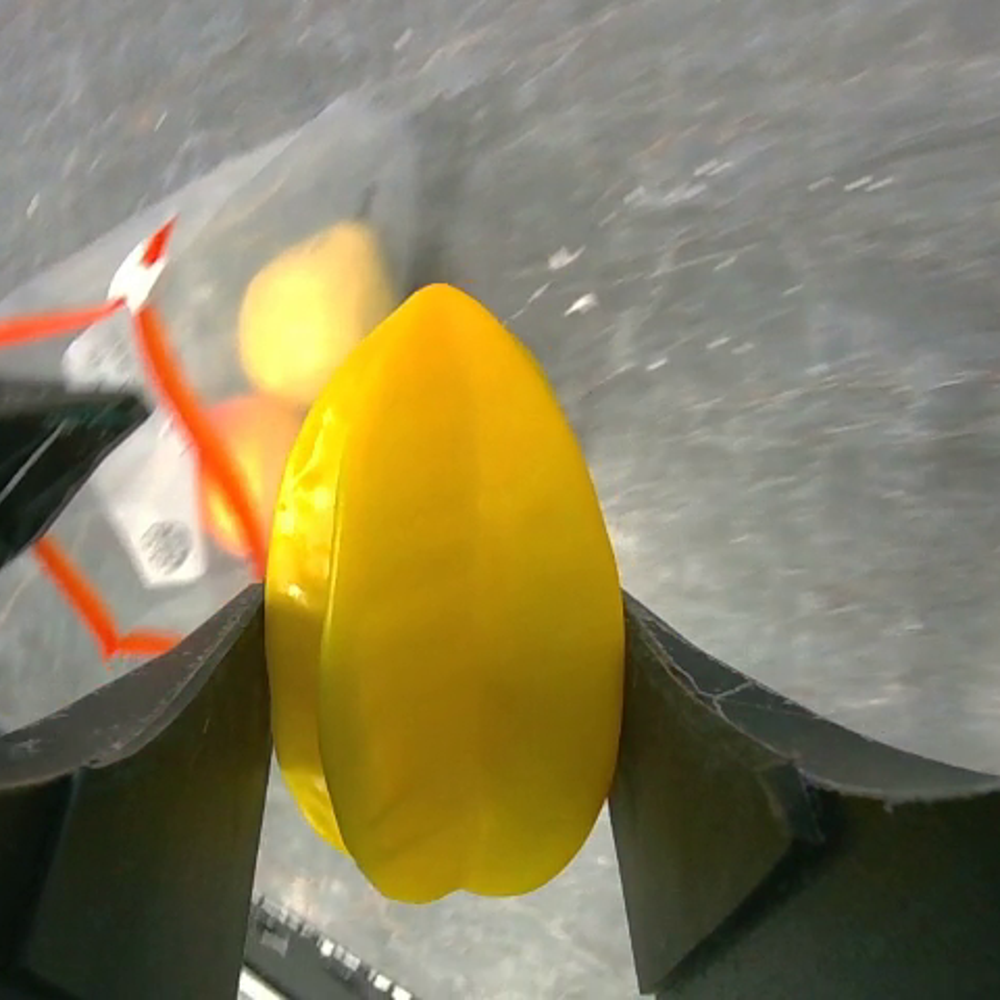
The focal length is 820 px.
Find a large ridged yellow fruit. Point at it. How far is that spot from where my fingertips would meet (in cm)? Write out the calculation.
Where the fingertips would meet: at (437, 594), depth ≈ 14.9 cm
Large ridged yellow fruit: at (444, 609), depth ≈ 11.1 cm
Ahead = object depth - fingertip depth = 11.1 - 14.9 = -3.8 cm
Right of the fingertips ≈ 0.1 cm
Down from the fingertips ≈ -0.2 cm
Total distance = √(ahead² + right² + down²) = √((-3.8)² + 0.1² + (-0.2)²) = 3.8 cm
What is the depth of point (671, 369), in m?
0.346
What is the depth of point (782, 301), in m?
0.323
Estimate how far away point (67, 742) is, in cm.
7.8
